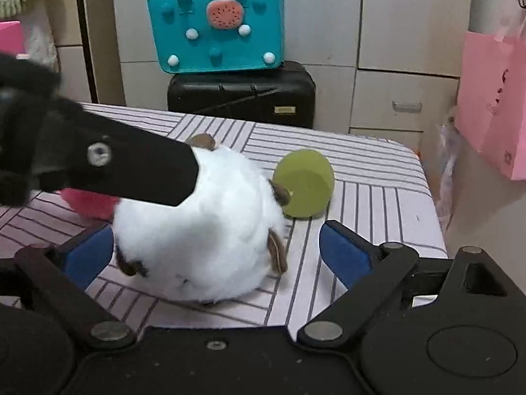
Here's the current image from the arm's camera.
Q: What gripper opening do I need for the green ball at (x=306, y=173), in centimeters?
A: About 3.0 centimeters.
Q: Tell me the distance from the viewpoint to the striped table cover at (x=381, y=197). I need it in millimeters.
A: About 236 millimeters.
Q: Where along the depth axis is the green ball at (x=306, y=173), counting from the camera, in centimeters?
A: About 20.9 centimeters.
